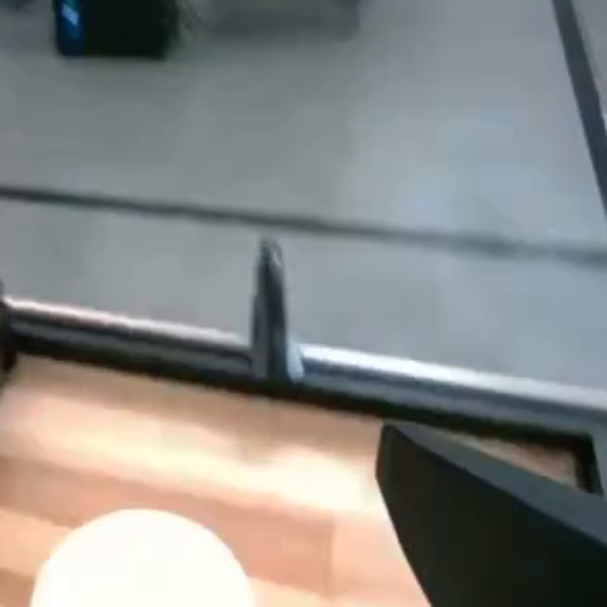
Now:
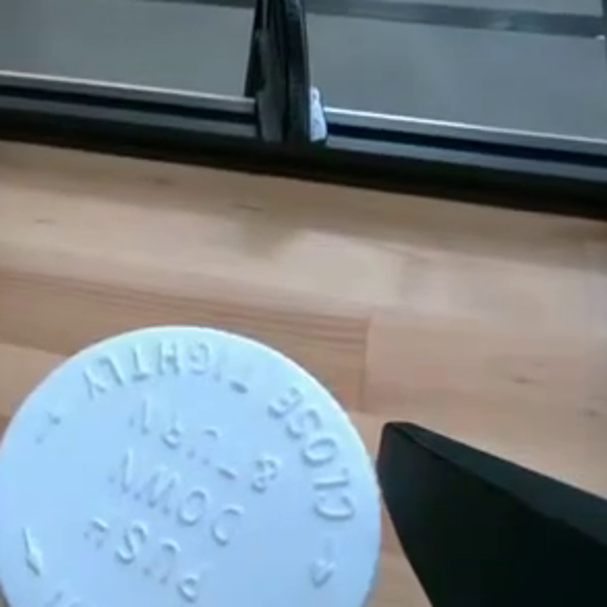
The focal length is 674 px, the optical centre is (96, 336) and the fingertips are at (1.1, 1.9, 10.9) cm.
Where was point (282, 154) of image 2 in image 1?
[270, 386]
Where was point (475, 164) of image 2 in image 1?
[423, 401]
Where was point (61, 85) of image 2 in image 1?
[105, 324]
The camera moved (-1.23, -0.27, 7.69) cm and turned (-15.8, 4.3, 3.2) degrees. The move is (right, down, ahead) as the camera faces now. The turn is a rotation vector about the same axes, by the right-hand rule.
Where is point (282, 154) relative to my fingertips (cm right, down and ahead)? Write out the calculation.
Match in image 1: (270, 386)
Lens distortion: small
Corrected for the turn = (270, 386) rotated by (15.8, -4.3, -3.2) degrees = (217, 190)
Parallax in x = 217 − 282 = -65 px
Pixels from centre = 217 − 96 = 121 px
Depth = (focal length × move right − pixels from centre × move ahead) / parallax = (674 × (-1.23) − 121 × 7.69) / (-65) = (-829.02 − 930.49) / (-65) = -1759.51 / (-65) = 27.1 cm
Right of the camera = (x − centre x) × depth / focal length = (282 − 96) × 27.1 / 674 = 7.5 cm
Down from the camera = (y − centre y) × depth / focal length = (154 − 336) × 27.1 / 674 = -7.3 cm
From the fingertips = (right, down, depth) − fingertips = (7.5, -7.3, 27.1) − (1.1, 1.9, 10.9) = (6.4, -9.2, 16.2) cm
Is that point where the fingertips would close? no
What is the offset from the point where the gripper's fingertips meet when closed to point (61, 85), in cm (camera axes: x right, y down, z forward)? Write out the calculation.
Match in image 1: (105, 324)
Lens distortion: small
Corrected for the turn = (105, 324) rotated by (15.8, -4.3, -3.2) degrees = (47, 133)
Parallax in y = 133 − 85 = 48 px
Pixels from centre = 133 − 336 = -203 px
Depth = (focal length × move down − pixels from centre × move ahead) / parallax = (674 × (-0.27) − (-203) × 7.69) / 48 = (-181.98 − (-1561.07)) / 48 = 1379.09 / 48 = 28.7 cm
Right of the camera = (x − centre x) × depth / focal length = (61 − 96) × 28.7 / 674 = -1.5 cm
Down from the camera = (y − centre y) × depth / focal length = (85 − 336) × 28.7 / 674 = -10.7 cm
From the fingertips = (right, down, depth) − fingertips = (-1.5, -10.7, 28.7) − (1.1, 1.9, 10.9) = (-2.6, -12.6, 17.8) cm
Is that point where the fingertips would close? no
